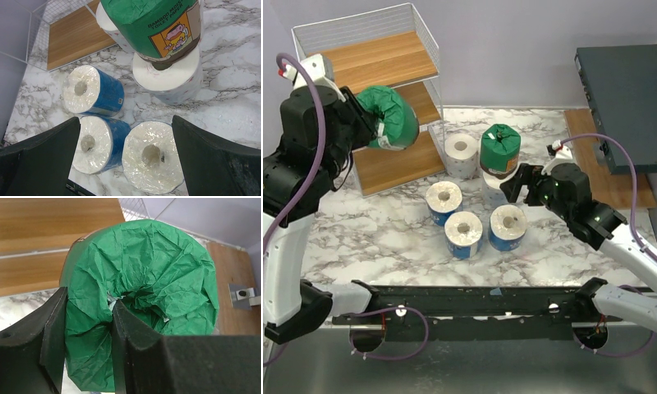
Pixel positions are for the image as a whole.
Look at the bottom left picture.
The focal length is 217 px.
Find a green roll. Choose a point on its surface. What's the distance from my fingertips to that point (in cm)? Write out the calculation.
Where the fingertips would meet: at (91, 300), depth ≈ 14.9 cm
Green roll: at (155, 275), depth ≈ 12.8 cm
Forward = object depth − fingertip depth = 12.8 − 14.9 = -2.1 cm
Right of the fingertips ≈ 3.8 cm
Down from the fingertips ≈ -1.7 cm
Straight-line distance = √(forward² + right² + down²) = √((-2.1)² + 3.8² + (-1.7)²) = 4.7 cm
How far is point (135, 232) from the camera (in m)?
0.124
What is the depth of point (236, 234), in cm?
89.8
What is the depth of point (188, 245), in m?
0.130
